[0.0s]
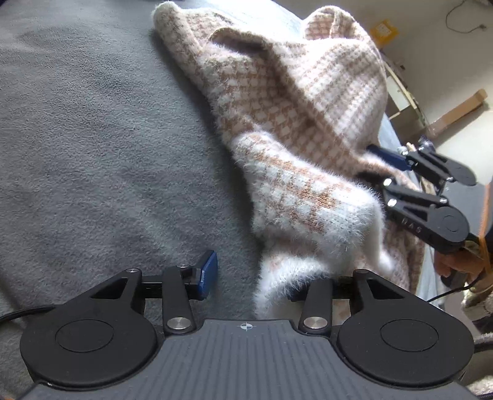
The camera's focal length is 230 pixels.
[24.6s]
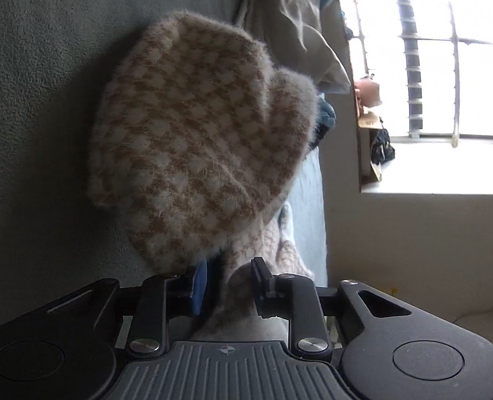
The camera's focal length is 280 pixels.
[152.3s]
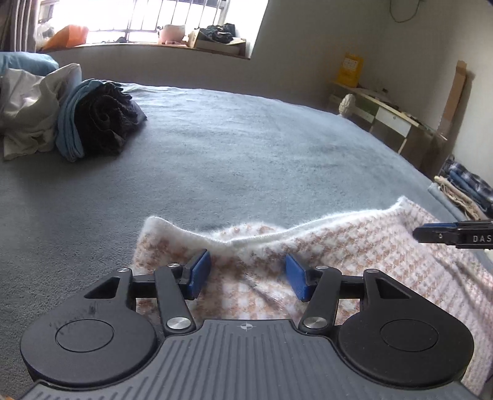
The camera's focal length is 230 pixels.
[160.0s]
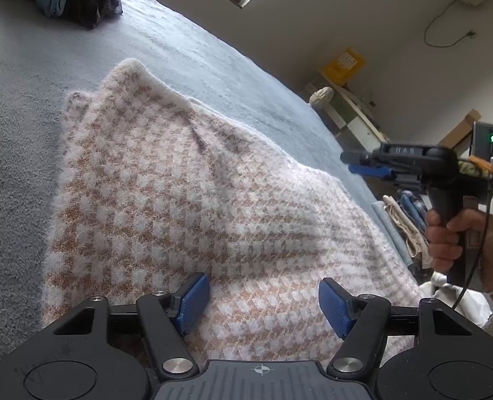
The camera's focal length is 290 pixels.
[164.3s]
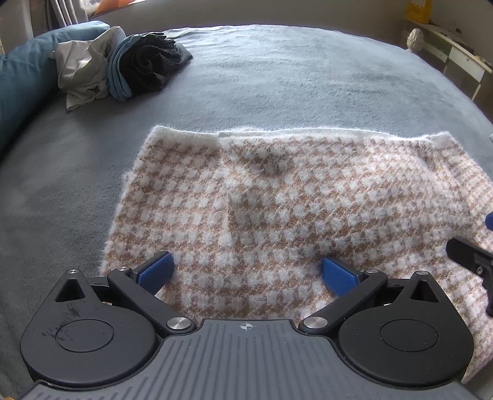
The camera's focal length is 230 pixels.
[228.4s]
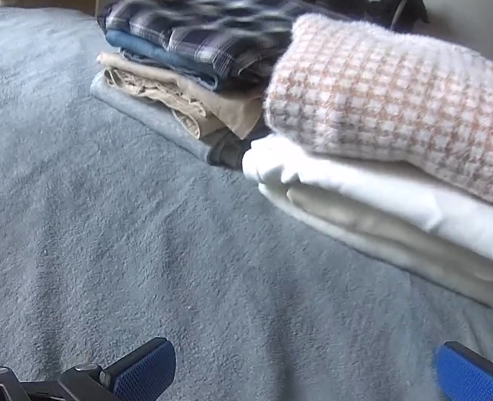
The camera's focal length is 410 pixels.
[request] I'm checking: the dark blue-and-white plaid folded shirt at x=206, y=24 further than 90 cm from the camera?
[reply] no
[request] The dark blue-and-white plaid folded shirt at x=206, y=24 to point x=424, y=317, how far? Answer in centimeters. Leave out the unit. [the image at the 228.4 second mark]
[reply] 36.7
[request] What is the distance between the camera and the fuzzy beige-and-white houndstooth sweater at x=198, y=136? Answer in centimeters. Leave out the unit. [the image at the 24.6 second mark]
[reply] 13.5
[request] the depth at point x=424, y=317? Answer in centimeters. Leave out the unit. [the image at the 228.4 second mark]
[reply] 32.9
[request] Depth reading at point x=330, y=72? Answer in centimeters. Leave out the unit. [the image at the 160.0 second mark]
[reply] 175.2
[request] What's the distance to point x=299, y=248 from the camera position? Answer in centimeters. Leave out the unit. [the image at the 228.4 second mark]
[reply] 36.7
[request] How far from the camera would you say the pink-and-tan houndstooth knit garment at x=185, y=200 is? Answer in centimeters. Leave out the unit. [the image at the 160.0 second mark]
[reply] 16.8
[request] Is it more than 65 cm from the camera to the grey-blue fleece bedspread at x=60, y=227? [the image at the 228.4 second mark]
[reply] no
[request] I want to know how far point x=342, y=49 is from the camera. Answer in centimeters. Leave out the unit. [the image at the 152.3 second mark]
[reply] 143.0
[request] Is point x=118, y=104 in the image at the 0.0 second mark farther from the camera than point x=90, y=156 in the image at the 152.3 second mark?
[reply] no
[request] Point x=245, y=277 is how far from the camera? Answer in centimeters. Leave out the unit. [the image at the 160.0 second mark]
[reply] 17.8
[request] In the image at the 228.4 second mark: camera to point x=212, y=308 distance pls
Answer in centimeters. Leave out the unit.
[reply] 30.4
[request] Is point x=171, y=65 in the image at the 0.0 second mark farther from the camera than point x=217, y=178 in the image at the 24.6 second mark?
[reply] yes
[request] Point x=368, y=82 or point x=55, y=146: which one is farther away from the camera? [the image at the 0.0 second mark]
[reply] point x=368, y=82
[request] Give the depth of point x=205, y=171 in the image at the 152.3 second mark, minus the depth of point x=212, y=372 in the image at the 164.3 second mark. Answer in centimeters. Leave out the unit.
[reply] 26.2
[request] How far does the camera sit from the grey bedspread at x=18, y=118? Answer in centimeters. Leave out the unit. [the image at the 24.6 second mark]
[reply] 9.0
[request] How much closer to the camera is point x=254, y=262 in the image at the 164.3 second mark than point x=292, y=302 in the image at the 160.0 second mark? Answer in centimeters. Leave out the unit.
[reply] 3.9
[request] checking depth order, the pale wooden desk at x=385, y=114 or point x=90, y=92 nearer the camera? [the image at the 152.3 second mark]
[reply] point x=90, y=92
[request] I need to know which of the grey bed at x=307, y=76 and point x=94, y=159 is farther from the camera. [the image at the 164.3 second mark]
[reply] grey bed at x=307, y=76
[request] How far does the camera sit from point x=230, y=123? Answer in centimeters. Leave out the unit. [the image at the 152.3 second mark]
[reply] 49.0
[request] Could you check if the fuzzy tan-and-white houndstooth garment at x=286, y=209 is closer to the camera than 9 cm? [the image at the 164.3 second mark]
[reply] no
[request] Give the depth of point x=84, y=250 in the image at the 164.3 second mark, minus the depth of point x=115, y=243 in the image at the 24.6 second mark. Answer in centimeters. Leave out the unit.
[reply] 3.3
